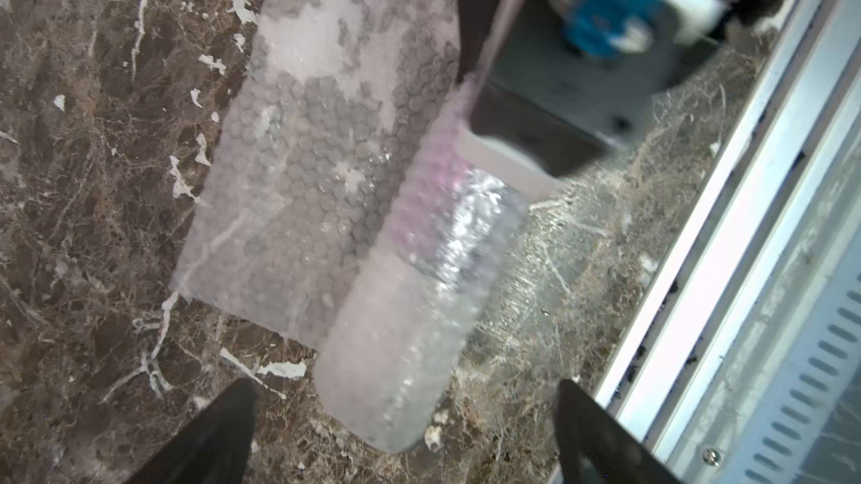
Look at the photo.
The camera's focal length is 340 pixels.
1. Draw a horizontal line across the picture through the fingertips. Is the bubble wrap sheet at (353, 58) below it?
no
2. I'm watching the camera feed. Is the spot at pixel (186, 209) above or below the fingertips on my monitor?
above
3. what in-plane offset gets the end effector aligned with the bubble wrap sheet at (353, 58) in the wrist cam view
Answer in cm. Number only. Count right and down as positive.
(-3.2, -6.5)
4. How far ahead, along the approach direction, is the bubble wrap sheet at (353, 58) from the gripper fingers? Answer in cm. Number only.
18.1
